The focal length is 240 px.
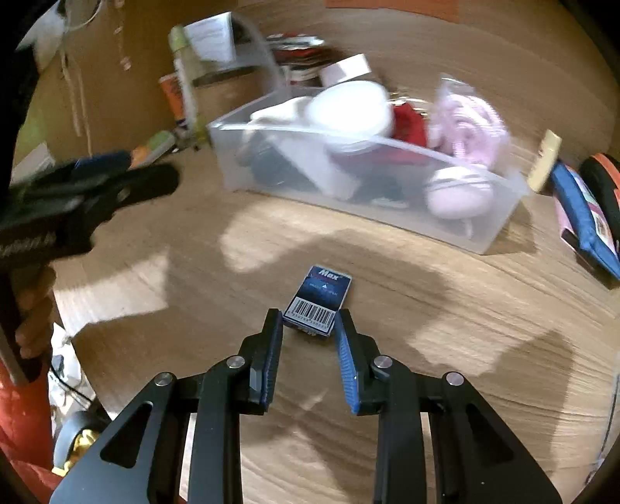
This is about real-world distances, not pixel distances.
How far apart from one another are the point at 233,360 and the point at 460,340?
133 mm

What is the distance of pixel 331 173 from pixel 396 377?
148 millimetres

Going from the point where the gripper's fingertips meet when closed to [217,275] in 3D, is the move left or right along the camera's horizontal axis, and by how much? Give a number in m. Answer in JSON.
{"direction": "left", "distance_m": 0.065}

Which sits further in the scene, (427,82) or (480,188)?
(427,82)

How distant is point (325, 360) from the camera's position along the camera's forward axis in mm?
125

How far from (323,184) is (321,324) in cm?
11.2

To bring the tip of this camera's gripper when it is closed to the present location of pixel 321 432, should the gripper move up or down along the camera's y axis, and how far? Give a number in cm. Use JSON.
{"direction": "down", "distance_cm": 5.3}

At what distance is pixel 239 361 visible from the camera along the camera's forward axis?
0.076 m

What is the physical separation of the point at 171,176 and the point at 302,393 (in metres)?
0.133

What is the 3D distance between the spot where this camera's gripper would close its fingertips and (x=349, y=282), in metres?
0.038

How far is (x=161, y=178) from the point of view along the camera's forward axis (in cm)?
10.0

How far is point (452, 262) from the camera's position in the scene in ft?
0.530

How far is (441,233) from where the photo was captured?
169 mm

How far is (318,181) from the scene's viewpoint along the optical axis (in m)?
0.185

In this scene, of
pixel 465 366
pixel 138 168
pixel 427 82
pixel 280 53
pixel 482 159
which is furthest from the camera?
pixel 427 82

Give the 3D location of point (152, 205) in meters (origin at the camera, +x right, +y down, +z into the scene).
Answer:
(-0.180, -0.062, 0.235)

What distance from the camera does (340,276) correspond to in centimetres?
14.8

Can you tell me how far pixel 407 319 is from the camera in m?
0.137

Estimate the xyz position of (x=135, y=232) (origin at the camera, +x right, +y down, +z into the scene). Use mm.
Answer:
(-181, -28, 208)

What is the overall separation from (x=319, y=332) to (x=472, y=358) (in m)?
0.100

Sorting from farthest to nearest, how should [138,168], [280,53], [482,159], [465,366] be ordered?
[280,53]
[482,159]
[465,366]
[138,168]

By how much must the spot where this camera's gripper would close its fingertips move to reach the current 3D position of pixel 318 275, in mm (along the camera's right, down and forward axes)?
(6, -26, 18)

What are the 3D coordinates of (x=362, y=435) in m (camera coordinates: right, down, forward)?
(0.029, 0.091, 0.096)

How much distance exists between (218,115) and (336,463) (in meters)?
0.358

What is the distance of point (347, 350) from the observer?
8.7cm

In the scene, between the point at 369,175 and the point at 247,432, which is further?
the point at 369,175

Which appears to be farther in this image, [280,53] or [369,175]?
[280,53]
